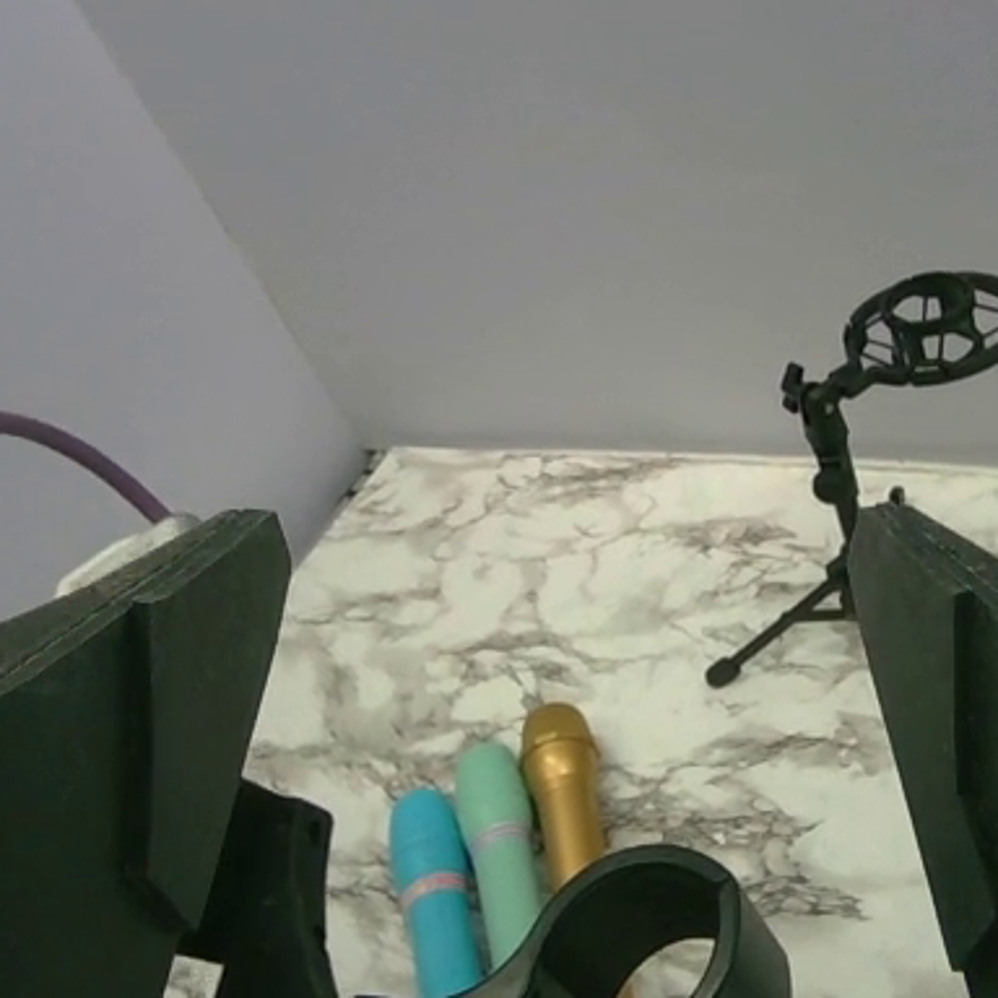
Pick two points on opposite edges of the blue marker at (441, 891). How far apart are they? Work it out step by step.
Physical size: about 3.7 cm
Endpoints: (401, 901), (467, 885)
Size in the image = sqrt((467 - 401)^2 + (901 - 885)^2) = 68 px
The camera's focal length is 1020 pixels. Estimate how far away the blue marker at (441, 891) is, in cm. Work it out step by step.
Distance = focal length * physical size / size in the image = 1020 * 3.7 / 68 = 55.5 cm
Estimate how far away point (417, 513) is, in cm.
90.8
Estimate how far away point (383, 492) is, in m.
0.95
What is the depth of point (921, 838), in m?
0.12
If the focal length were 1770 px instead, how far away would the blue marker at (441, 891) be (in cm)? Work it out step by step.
Distance = focal length * physical size / size in the image = 1770 * 3.7 / 68 = 96.3 cm
